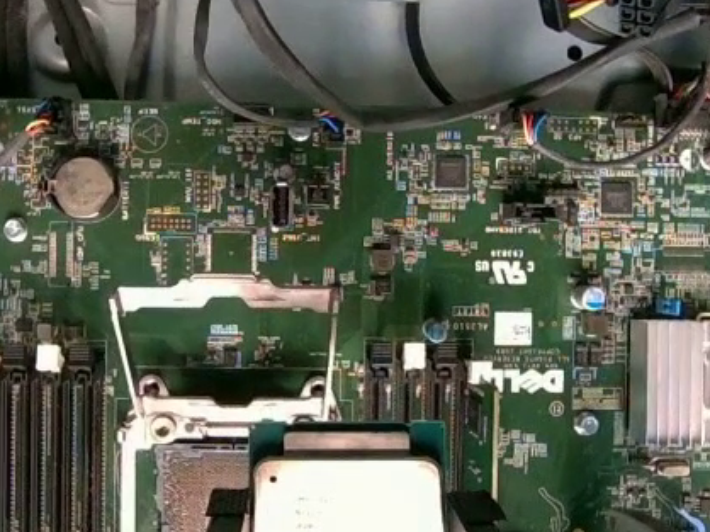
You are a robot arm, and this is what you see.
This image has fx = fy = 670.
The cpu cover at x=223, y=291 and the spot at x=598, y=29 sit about 15 cm from each other.
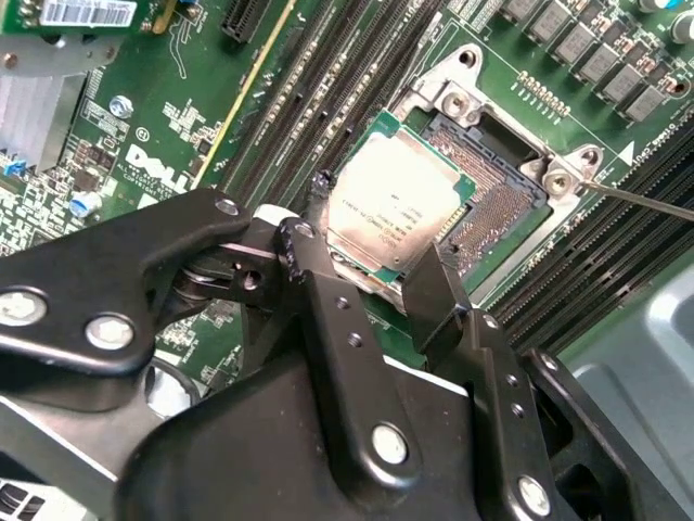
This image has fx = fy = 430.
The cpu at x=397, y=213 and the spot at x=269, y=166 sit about 5 cm from each other.
